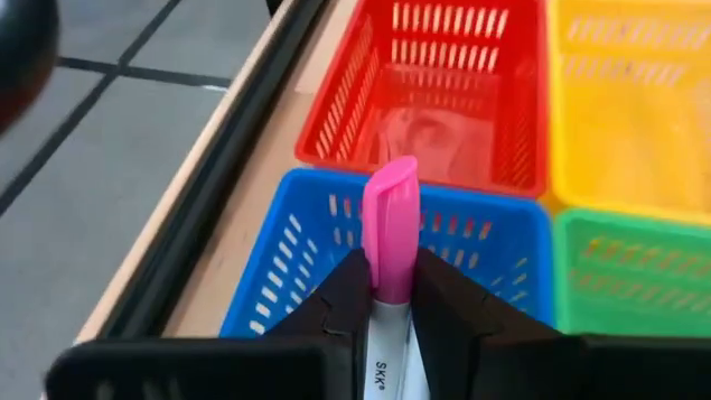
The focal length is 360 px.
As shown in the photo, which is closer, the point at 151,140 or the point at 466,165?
the point at 466,165

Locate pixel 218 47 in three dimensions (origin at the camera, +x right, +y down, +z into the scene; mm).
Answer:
(-667, -744, 1774)

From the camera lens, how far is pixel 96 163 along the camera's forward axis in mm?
1442

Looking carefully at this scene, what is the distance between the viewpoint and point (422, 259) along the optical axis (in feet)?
0.31

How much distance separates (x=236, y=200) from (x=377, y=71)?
138 mm

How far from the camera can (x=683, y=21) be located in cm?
20.9

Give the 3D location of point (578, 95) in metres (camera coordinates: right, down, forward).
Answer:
(0.153, -0.072, 0.247)

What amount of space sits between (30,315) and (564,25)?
1530 millimetres

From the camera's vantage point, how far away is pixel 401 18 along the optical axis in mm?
249

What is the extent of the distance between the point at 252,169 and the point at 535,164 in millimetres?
168

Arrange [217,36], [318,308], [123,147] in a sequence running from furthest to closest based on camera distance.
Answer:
[217,36]
[123,147]
[318,308]

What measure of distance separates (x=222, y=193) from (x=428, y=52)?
0.17m

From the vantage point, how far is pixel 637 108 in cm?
23.6

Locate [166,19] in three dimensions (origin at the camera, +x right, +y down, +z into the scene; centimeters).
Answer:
(-103.3, -98.4, 197.8)

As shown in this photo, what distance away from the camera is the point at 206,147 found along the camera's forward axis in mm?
235

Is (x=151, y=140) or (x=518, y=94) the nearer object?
(x=518, y=94)

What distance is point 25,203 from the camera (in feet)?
4.50

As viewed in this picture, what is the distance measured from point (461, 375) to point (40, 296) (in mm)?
1526

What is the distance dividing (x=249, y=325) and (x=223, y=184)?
0.11m

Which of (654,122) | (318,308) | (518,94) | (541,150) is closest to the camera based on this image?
(318,308)

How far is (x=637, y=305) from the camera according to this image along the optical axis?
0.17 m

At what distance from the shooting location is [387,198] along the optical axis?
0.09 m

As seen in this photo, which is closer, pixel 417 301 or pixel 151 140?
pixel 417 301
